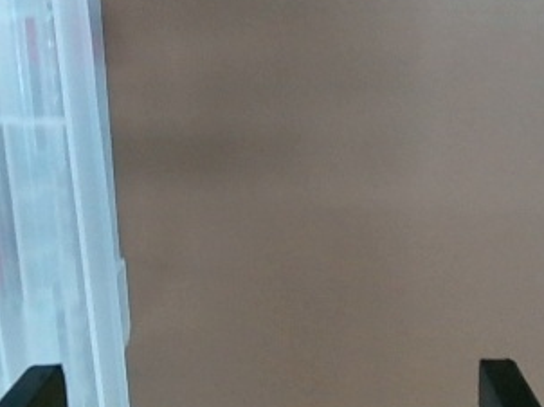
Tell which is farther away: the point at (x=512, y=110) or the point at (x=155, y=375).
The point at (x=155, y=375).
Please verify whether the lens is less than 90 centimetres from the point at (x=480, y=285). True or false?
True.
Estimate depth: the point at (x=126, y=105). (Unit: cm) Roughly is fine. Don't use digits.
Forty-six centimetres.
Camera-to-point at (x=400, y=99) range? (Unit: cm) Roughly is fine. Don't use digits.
Forty-four centimetres.
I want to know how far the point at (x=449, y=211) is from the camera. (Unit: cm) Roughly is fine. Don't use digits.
Forty-six centimetres.
